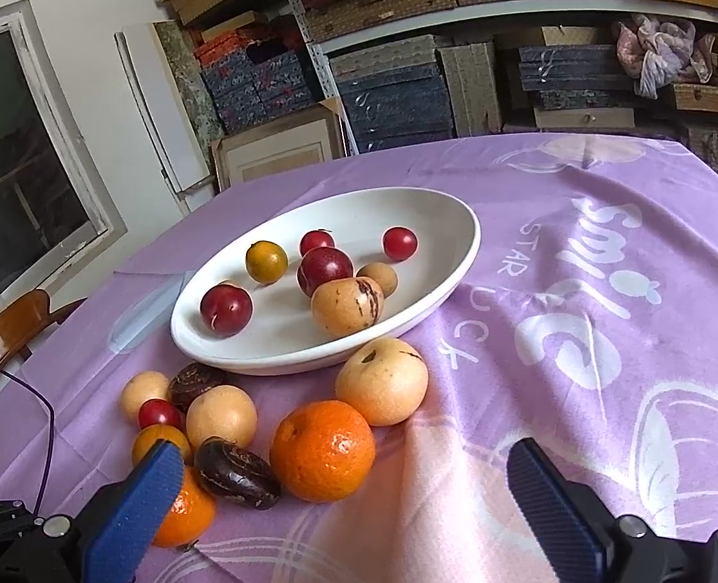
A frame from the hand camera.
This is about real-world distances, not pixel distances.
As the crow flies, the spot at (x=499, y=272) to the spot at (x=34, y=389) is 533 mm.
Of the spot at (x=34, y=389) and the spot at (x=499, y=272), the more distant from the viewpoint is the spot at (x=34, y=389).
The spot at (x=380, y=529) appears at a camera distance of 152 mm.
